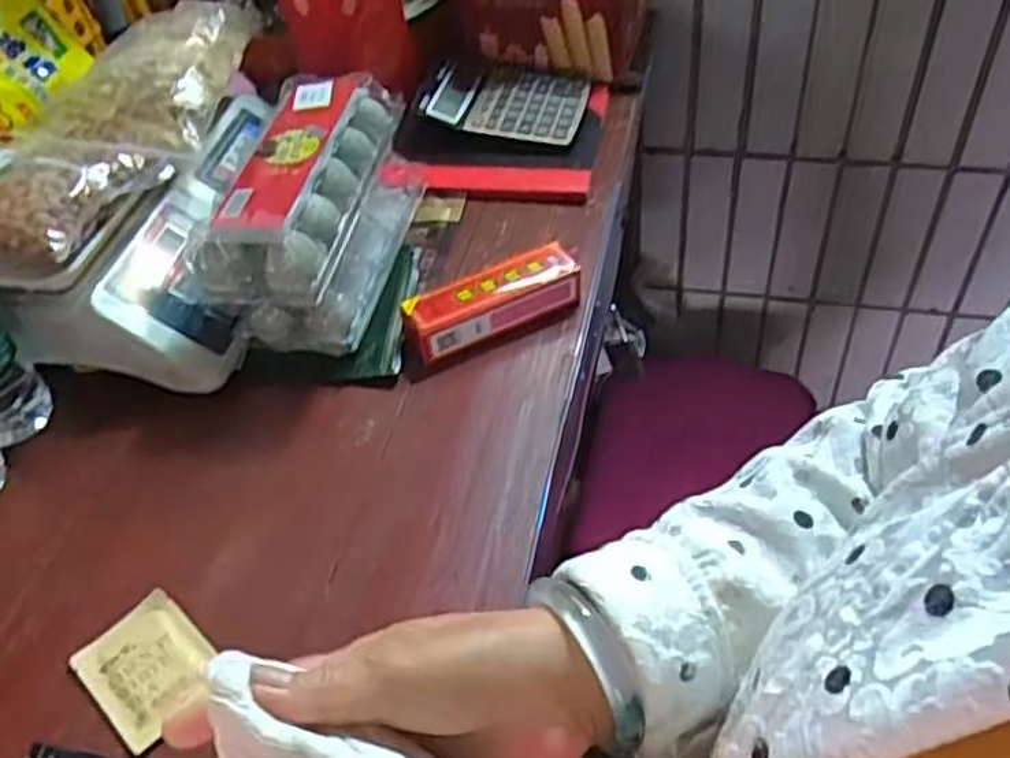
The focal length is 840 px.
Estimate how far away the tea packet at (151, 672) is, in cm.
48.3
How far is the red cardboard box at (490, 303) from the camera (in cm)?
63.6
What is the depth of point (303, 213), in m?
0.589
